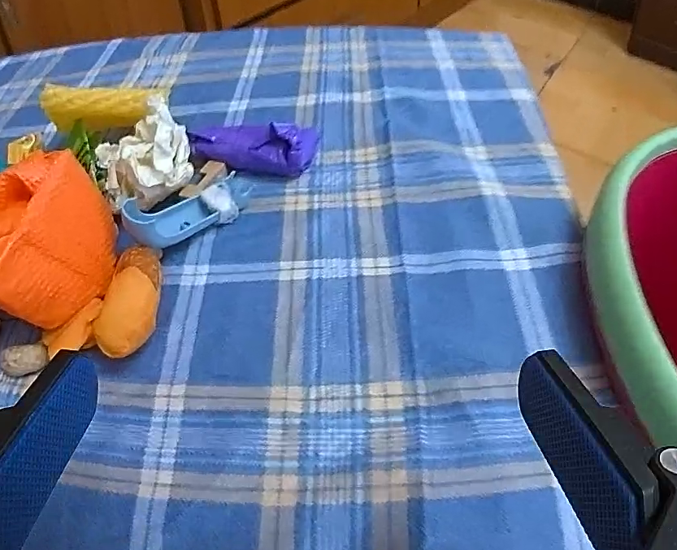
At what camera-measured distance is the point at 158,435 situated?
183mm

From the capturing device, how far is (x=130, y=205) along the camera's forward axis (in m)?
0.231

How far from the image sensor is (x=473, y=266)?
0.229 meters

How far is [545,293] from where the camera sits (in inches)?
8.53

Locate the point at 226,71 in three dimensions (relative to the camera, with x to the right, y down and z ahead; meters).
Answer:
(-0.089, -0.160, 0.368)

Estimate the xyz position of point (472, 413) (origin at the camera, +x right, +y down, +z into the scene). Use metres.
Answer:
(0.051, 0.054, 0.184)

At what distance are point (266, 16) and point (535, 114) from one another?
83.6cm

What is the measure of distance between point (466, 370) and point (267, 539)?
99mm

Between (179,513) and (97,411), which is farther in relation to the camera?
(97,411)

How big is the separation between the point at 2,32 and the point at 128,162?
2.556 ft

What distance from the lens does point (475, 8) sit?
1.738 meters

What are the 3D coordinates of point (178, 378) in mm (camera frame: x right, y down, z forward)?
(-66, 45, 199)

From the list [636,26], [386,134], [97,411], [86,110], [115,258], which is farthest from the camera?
[636,26]

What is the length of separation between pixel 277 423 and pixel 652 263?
11.43 inches

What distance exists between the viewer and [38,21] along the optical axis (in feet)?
2.247

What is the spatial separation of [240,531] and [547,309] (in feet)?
0.508

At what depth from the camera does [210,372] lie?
202mm

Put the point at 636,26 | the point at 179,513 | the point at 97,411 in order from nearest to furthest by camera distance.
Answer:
the point at 179,513
the point at 97,411
the point at 636,26

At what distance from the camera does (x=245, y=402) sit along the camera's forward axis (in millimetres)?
192

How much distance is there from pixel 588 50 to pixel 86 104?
1782 mm

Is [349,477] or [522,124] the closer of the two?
[349,477]

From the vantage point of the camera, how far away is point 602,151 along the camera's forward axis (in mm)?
1153

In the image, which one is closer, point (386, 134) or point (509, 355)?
point (509, 355)
